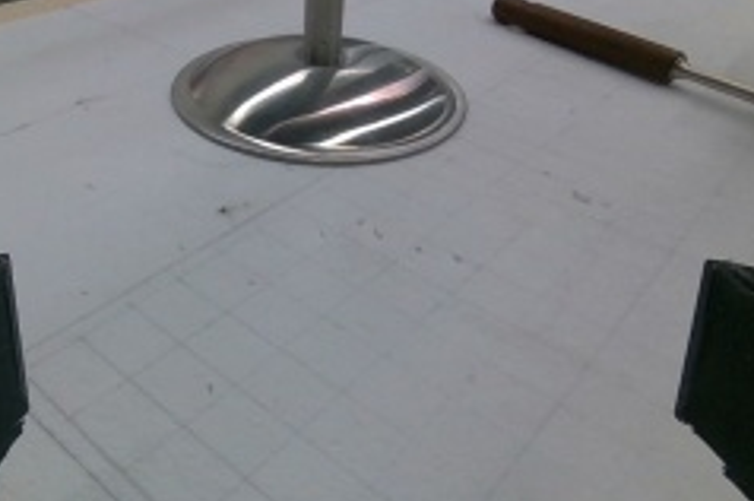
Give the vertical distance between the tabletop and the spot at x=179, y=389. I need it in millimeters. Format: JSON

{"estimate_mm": 0}

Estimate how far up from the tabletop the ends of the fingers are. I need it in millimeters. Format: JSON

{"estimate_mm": 75}

